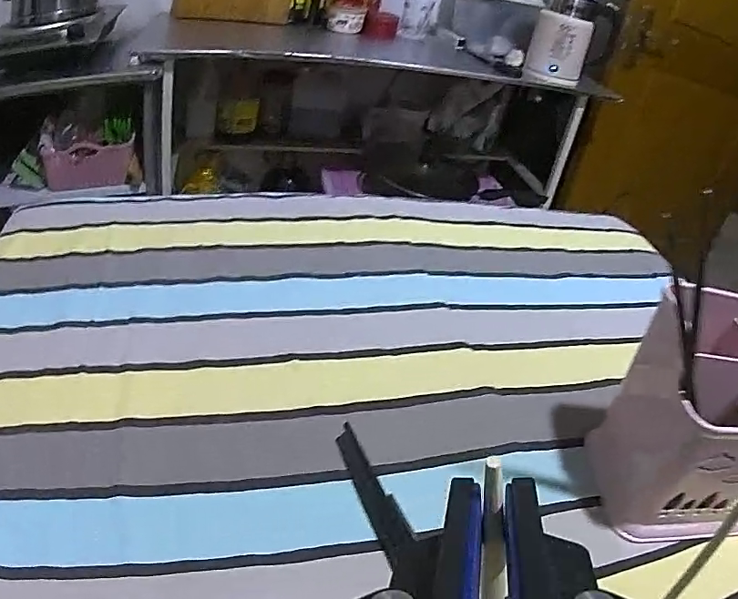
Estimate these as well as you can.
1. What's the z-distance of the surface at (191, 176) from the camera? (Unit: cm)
Depth: 151cm.
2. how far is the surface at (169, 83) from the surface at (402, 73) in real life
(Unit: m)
Roughly 0.74m in a straight line.
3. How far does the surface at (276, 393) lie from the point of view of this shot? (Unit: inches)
It's roughly 15in from the lens.
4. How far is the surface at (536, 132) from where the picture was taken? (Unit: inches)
63in, roughly.
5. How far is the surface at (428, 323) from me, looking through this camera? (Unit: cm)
The depth is 46cm.
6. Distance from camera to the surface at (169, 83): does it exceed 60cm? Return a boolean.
True
